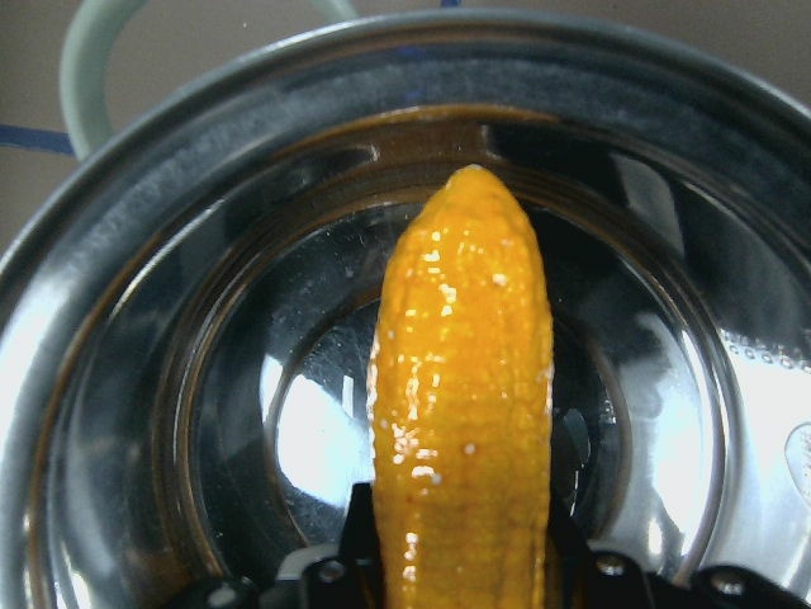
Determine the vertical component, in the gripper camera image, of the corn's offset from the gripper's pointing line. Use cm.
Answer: 4.8 cm up
